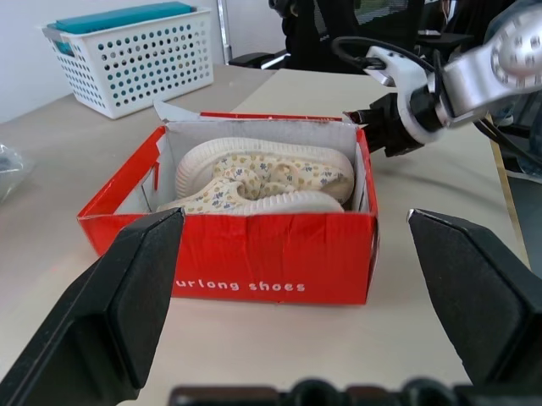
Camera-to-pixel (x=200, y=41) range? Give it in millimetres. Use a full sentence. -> Relative to the camera, pixel (x=200, y=41) sits at a depth of 590 mm.
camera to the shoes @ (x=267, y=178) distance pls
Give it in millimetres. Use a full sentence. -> The estimated depth of the shoes @ (x=267, y=178) from the camera is 287 mm.
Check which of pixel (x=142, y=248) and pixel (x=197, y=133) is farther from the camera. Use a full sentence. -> Of pixel (x=142, y=248) and pixel (x=197, y=133), the one with the larger depth is pixel (x=197, y=133).
